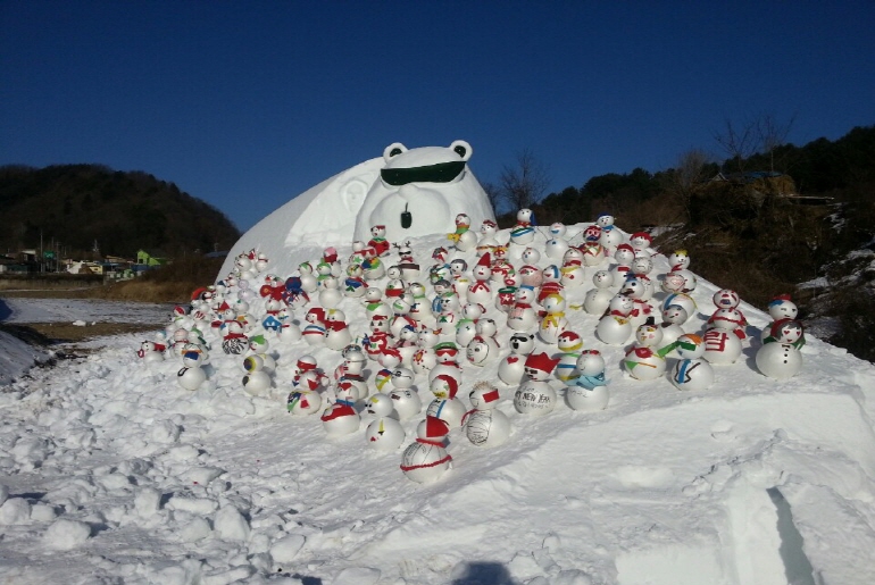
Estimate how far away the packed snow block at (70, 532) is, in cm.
446.9
